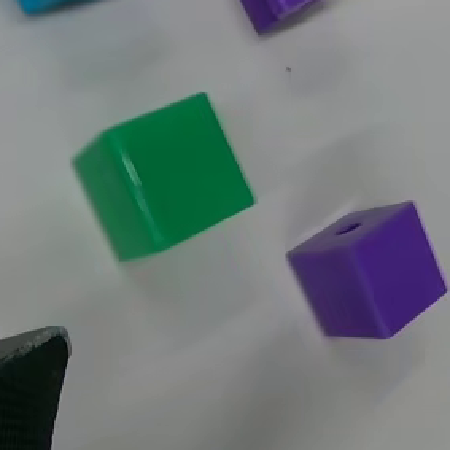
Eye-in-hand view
**To get to the dark green block @ (167, 175), must the purple block @ (368, 269) move right or left in the picture?**
Left.

**Based on the photo, is the dark green block @ (167, 175) narrow enough to grip with fingers that open to 5 centimeters?**
Yes.

**Which direction on screen, down or up, brings the dark green block @ (167, 175) to the purple block @ (368, 269)?**
Down.

**if the fingers only open to 9 centimeters, is the purple block @ (368, 269) narrow enough for them?**
Yes.

